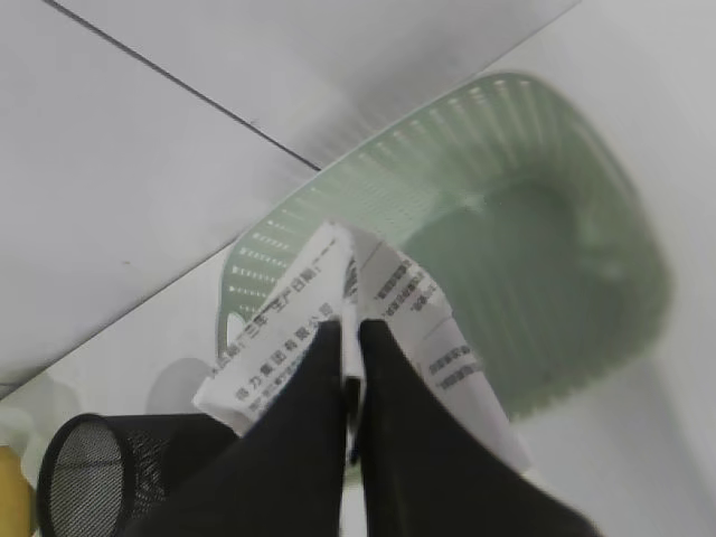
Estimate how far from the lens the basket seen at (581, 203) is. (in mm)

295 mm

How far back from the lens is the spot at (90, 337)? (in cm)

50.0 cm

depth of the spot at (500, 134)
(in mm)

295 mm

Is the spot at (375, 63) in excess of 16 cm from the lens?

yes

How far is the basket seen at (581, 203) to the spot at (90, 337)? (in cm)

42.9 cm

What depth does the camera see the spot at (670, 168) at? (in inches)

11.2 in

